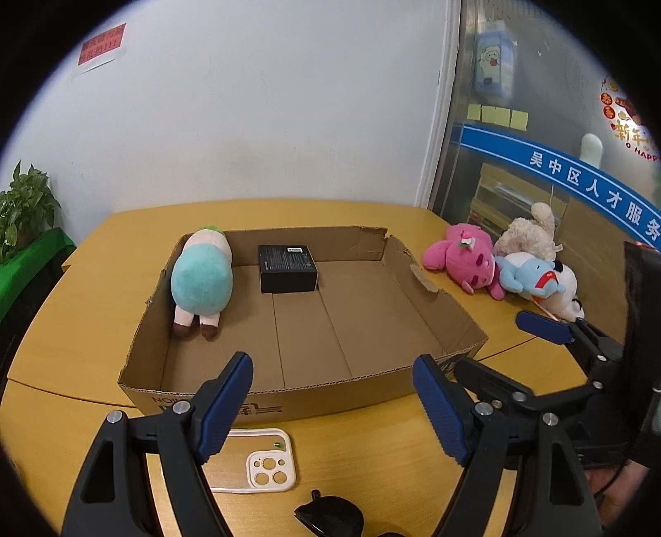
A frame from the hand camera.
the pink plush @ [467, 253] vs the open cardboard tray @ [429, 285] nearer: The open cardboard tray
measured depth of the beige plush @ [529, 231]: 49.2 cm
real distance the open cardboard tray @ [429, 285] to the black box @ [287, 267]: 24.2 cm
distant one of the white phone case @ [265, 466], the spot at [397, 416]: The spot at [397, 416]
